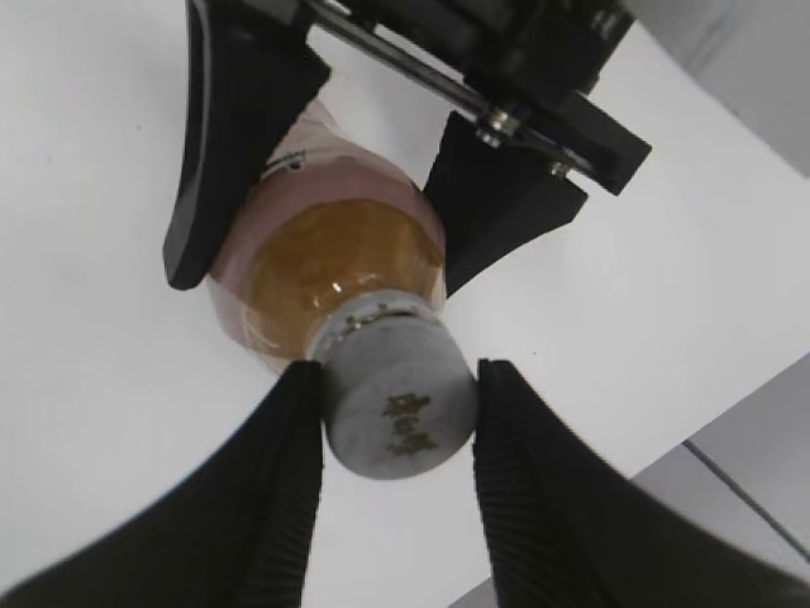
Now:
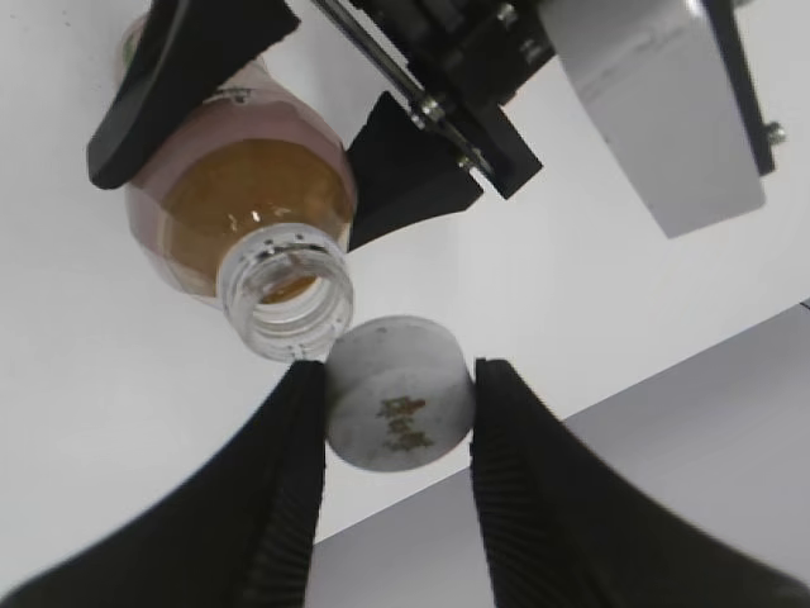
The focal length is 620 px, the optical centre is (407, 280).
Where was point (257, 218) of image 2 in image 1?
[338, 289]
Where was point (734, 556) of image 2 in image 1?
on the gripper
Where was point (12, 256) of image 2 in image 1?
[141, 356]
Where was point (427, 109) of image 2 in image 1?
[497, 124]
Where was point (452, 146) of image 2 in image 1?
[538, 154]
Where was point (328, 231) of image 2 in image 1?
[417, 287]
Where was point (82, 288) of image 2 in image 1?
[210, 372]
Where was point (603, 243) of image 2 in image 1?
[738, 207]
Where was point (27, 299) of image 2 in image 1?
[163, 393]
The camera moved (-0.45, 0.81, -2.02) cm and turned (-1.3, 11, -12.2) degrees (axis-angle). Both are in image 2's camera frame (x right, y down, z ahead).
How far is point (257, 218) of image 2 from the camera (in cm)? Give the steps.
Match in image 1: (338, 289)
Lens distortion: small
Corrected for the turn = (338, 289) rotated by (1.3, -11, 12.2) degrees = (215, 247)
Shift in x = 215 − 257 = -42 px
Pixels from centre = 215 − 407 = -192 px
Depth = (focal length × move right − pixels from centre × move ahead) / shift = (620 × (-0.45) − (-192) × (-2.02)) / (-42) = (-279 − 387.84) / (-42) = -666.84 / (-42) = 15.9 cm
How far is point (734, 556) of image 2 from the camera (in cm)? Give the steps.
Match in image 1: it moves with the camera, so can't triangulate
Depth ≈ 6.3 cm
